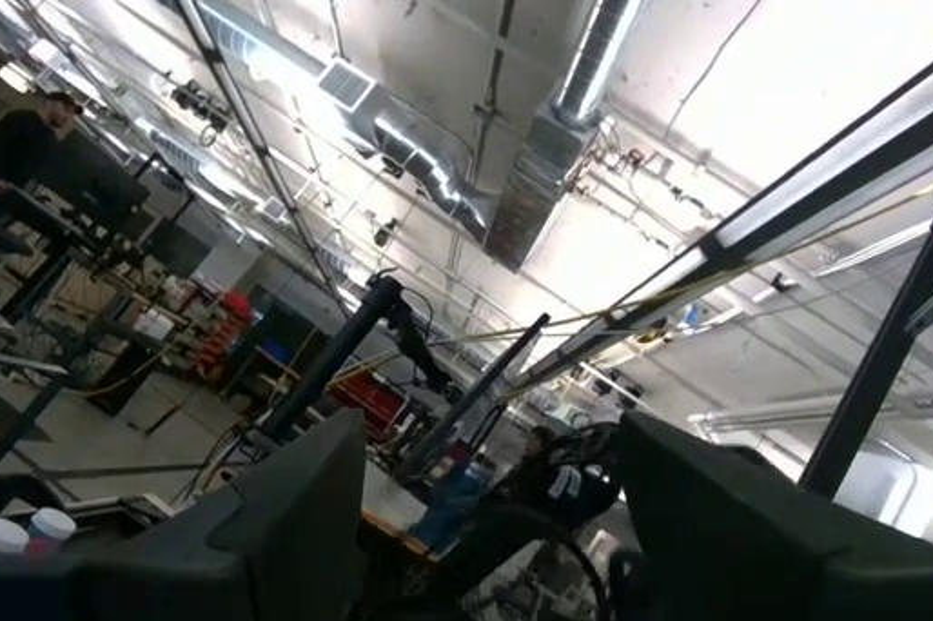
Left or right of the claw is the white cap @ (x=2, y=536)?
left
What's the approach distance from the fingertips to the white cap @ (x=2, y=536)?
about 183mm
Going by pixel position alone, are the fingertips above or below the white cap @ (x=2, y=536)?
above
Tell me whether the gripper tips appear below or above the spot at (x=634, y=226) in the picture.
below
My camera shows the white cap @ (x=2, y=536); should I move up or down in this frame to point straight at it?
down
